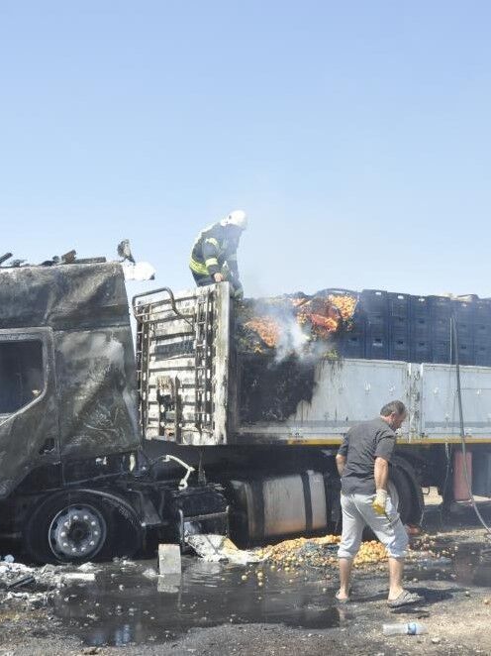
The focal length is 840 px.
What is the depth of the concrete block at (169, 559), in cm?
853.9
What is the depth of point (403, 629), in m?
6.29
